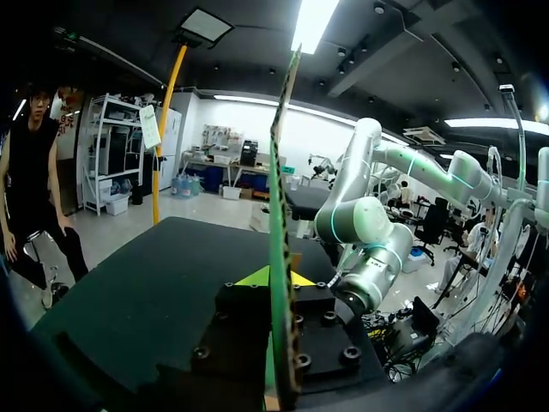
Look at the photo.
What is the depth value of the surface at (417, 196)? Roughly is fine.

Its depth is about 4.7 m.

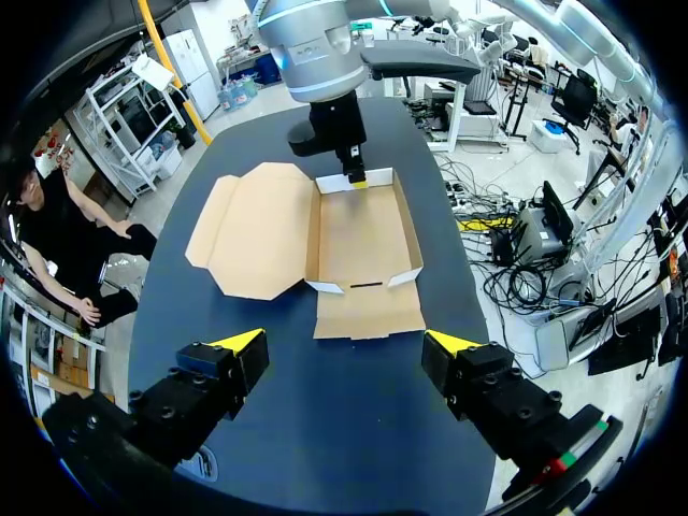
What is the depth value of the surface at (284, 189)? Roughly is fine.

Its depth is about 0.4 m.

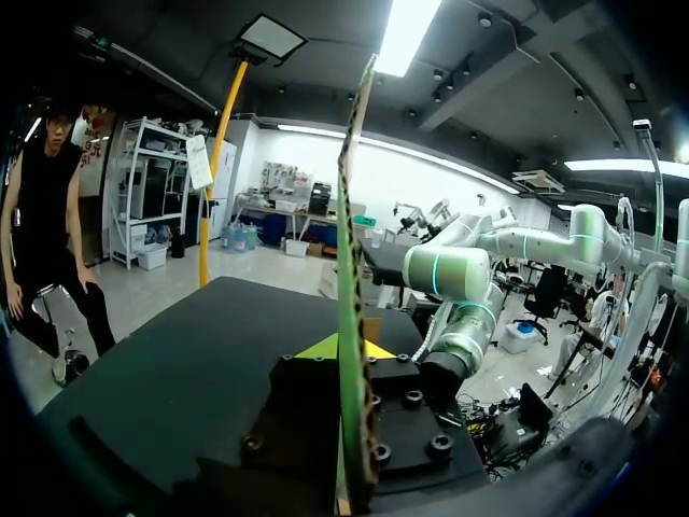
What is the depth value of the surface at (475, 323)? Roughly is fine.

Its depth is about 0.3 m.

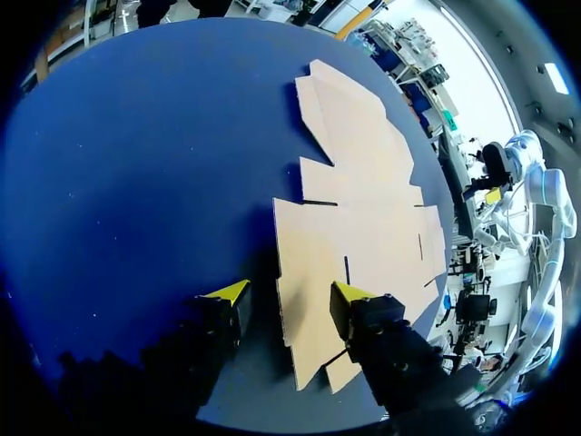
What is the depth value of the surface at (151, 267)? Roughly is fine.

Its depth is about 0.1 m.

